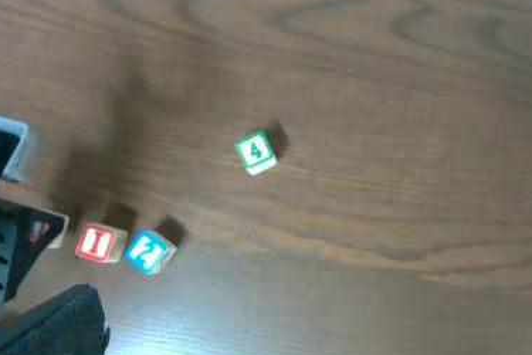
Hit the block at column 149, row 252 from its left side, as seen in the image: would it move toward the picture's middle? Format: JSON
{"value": "yes"}

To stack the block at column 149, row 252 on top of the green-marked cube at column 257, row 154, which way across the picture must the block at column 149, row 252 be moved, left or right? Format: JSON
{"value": "right"}

